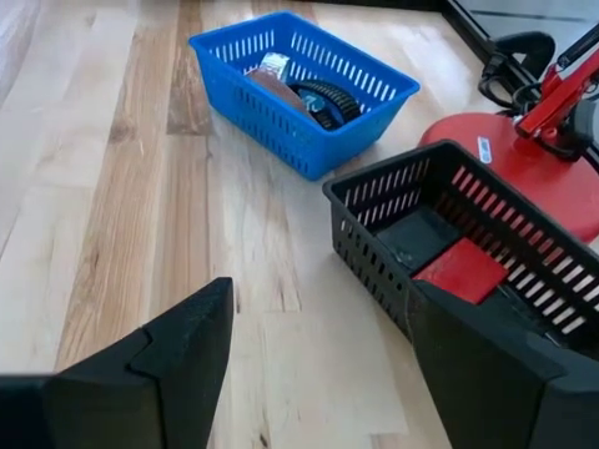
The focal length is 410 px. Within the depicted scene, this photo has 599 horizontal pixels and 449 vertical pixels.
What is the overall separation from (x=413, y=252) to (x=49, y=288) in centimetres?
21.8

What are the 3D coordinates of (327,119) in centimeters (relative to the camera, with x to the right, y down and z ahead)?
(2.5, -9.4, 36.3)

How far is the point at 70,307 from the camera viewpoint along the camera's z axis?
21.7cm

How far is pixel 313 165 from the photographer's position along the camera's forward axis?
0.297 metres

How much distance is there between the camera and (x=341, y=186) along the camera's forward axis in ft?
0.781

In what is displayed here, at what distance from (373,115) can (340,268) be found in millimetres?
115

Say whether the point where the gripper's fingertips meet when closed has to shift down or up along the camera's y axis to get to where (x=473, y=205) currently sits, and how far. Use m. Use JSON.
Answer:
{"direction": "up", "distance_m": 0.032}

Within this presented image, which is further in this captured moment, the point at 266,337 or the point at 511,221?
the point at 511,221

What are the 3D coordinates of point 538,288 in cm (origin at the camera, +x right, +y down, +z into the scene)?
(14.7, 4.0, 25.4)

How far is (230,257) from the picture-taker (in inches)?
10.08

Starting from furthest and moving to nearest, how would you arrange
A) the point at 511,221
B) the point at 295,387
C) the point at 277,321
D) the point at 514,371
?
the point at 511,221
the point at 277,321
the point at 295,387
the point at 514,371

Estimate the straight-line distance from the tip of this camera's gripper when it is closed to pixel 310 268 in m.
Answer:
0.151

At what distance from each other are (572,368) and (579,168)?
32.9 centimetres

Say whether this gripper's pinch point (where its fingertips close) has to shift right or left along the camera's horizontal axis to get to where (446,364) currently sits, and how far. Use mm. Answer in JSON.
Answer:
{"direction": "right", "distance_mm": 25}

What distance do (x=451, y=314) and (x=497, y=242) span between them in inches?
8.12

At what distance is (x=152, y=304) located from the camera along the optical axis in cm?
22.6

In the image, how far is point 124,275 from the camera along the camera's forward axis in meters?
0.236

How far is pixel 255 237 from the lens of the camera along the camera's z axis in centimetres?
27.0

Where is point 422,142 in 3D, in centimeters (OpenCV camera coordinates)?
(10.2, -6.8, 34.1)

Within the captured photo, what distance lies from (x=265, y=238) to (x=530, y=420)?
8.55 inches

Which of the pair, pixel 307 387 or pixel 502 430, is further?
pixel 307 387

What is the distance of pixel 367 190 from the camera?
0.254m

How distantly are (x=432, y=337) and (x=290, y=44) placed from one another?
0.356 meters

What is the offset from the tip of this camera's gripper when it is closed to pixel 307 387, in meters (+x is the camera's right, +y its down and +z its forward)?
(-0.002, 0.066, 0.101)

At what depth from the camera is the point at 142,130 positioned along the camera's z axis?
32.4 centimetres

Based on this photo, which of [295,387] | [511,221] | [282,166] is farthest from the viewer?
[282,166]

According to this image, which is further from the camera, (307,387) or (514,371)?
(307,387)
